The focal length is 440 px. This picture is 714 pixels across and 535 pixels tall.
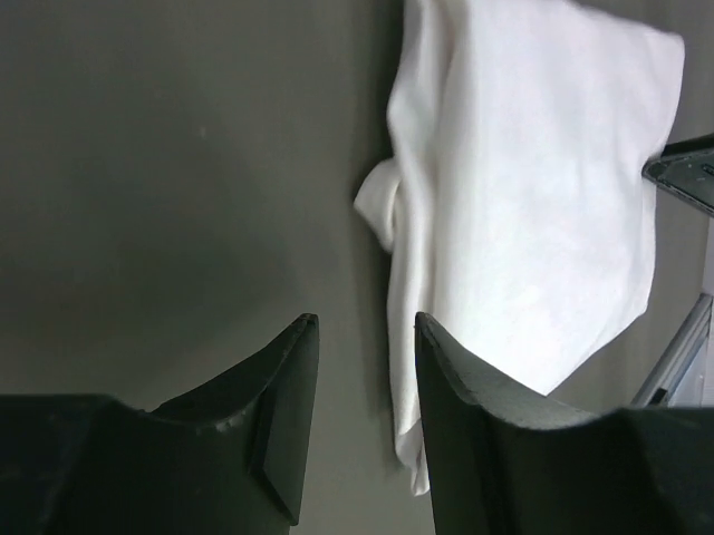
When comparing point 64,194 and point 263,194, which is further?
point 263,194

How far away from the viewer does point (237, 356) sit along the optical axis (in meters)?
0.157

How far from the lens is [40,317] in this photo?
4.58 inches

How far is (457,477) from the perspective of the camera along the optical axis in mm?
78

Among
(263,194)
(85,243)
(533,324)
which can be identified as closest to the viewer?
(85,243)

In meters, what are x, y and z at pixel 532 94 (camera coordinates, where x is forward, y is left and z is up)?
(0.188, -0.074, 0.076)

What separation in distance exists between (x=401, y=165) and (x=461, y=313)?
0.216 feet

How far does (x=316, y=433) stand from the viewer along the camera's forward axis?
0.190 m

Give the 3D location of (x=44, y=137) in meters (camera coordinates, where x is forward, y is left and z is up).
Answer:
(0.109, 0.081, 0.033)

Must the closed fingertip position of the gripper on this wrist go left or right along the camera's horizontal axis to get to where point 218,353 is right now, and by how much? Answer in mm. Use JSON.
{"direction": "left", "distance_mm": 52}

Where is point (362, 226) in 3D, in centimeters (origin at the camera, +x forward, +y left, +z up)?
(18.3, 0.0, 1.7)

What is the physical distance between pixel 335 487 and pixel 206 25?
0.640 feet

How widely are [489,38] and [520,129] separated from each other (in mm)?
43

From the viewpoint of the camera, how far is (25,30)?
0.338ft

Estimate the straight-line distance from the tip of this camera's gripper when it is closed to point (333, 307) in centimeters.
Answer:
3.5

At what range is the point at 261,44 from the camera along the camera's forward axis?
14.0 cm

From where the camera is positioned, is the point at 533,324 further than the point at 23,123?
Yes

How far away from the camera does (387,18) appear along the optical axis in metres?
0.170

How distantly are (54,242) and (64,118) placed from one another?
1.28 inches

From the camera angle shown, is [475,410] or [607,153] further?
[607,153]

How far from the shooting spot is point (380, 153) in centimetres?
18.1

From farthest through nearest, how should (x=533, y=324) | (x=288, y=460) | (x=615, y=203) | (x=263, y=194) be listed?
1. (x=615, y=203)
2. (x=533, y=324)
3. (x=263, y=194)
4. (x=288, y=460)

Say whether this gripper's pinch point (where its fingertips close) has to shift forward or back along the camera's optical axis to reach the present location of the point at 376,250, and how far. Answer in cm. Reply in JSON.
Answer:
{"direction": "forward", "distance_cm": 4.2}

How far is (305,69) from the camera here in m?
0.151

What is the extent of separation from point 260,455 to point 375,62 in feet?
0.492

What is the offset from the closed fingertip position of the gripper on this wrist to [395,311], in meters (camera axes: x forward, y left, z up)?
(0.033, -0.013, 0.001)

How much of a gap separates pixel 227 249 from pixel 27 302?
56 mm
